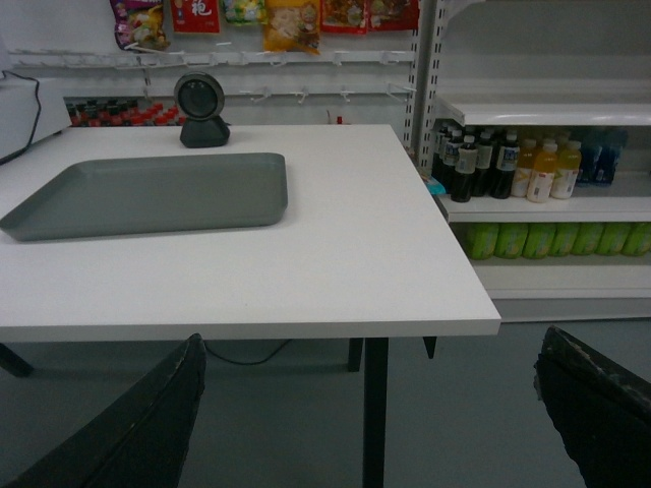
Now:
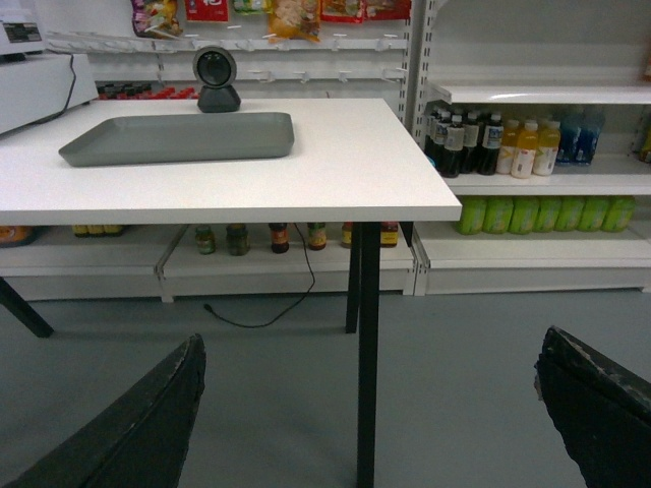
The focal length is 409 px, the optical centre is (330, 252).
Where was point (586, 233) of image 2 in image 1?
[605, 257]
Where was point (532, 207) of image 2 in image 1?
[548, 231]
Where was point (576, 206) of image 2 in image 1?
[595, 230]
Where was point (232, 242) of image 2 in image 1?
hidden
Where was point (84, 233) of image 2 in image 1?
hidden
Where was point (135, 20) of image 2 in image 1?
[118, 32]
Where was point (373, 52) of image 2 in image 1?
[378, 65]
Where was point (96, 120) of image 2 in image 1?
[61, 162]
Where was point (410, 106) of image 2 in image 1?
[417, 120]
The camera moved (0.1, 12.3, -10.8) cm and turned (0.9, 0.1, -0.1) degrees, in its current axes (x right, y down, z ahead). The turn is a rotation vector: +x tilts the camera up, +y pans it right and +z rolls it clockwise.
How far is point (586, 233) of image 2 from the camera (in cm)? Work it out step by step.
Same point in image 1: (605, 257)
Lens distortion: small
Corrected for the turn = (605, 257) rotated by (-0.9, -0.1, 0.1) degrees = (604, 264)
Disparity in y = 264 - 233 = 31 px
Pixels from centre = 264 - 252 = 12 px
Depth = (focal length * move down - pixels from centre * move ahead) / disparity = (409 * 12.3 - 12 * (-10.8)) / 31 = (5030.7 - (-129.6)) / 31 = 5160.3 / 31 = 166.5 cm
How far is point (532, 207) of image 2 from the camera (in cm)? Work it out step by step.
Same point in image 1: (548, 231)
Lens distortion: small
Corrected for the turn = (548, 231) rotated by (-0.9, -0.1, 0.1) degrees = (547, 238)
Disparity in y = 238 - 207 = 31 px
Pixels from centre = 238 - 252 = -14 px
Depth = (focal length * move down - pixels from centre * move ahead) / disparity = (409 * 12.3 - (-14) * (-10.8)) / 31 = (5030.7 - 151.2) / 31 = 4879.5 / 31 = 157.4 cm
